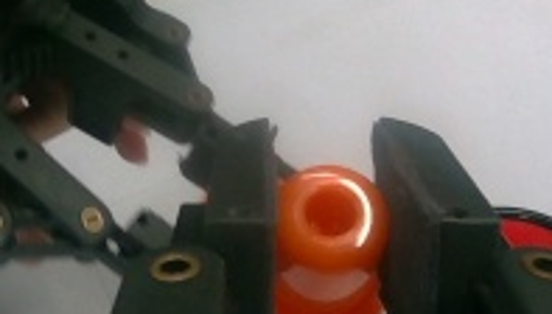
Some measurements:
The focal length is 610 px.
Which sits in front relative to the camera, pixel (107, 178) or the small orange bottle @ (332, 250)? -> small orange bottle @ (332, 250)
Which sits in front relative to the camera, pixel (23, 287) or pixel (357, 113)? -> pixel (23, 287)
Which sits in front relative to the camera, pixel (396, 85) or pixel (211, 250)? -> pixel (211, 250)
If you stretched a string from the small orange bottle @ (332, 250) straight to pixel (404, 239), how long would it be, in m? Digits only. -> 0.011
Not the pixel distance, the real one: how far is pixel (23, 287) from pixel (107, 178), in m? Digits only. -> 0.072
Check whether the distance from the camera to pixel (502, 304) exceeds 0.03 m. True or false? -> True.
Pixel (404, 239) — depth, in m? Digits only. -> 0.083
